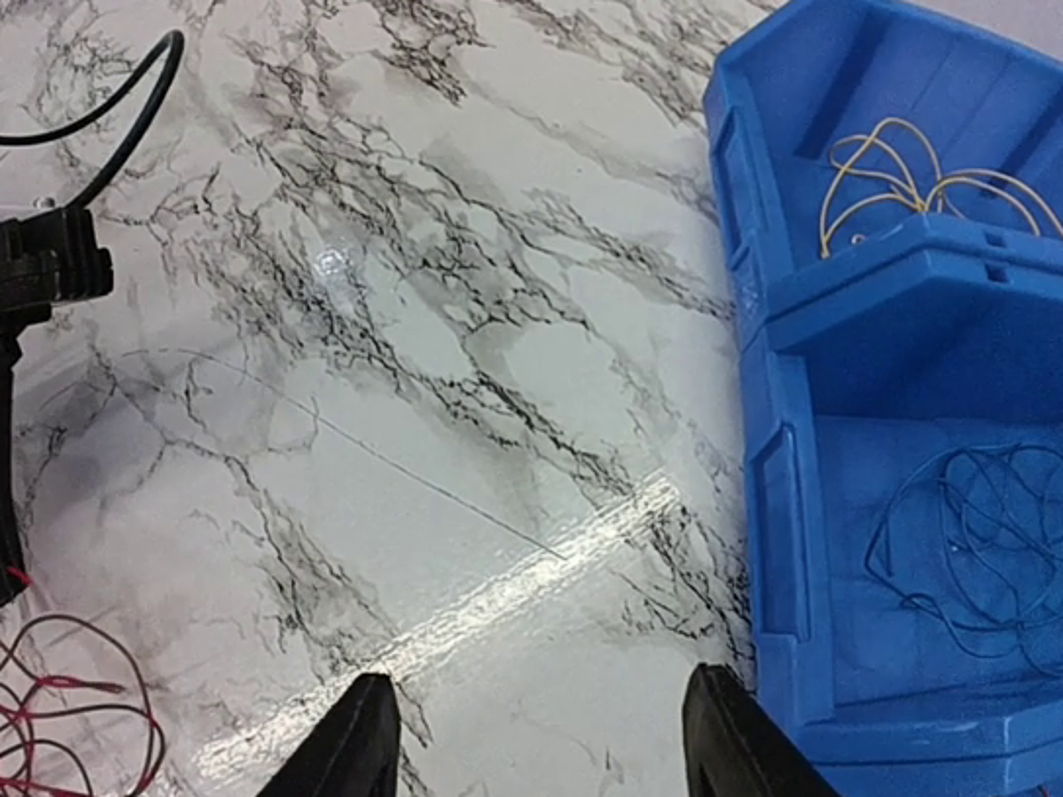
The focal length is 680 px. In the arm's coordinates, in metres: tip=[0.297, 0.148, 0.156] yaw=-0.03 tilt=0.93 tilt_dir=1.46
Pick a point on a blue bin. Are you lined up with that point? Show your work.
Blue bin: pixel (942, 333)
Going straight down, the gripper lands at: (497, 693)
Gap right in the picture ≈ 0.156 m
Gap up in the picture ≈ 0.109 m
Picture right, in the arm's axes = (cos(yaw), sin(yaw)) = (cos(-0.03), sin(-0.03)) = (1.000, -0.030)
Picture up, in the arm's axes = (-sin(yaw), cos(yaw)) = (0.030, 1.000)
Move = gap right × picture right + gap up × picture up = 0.156 × (1.000, -0.030) + 0.109 × (0.030, 1.000) = (0.159, 0.104) m
New position = tip + move = (0.297, 0.148) + (0.159, 0.104) = (0.456, 0.252) m
Distance to move = √(0.159² + 0.104²) = 0.190 m
Lined up (within 0.02 m)? 0.190 ≥ 0.02, so no
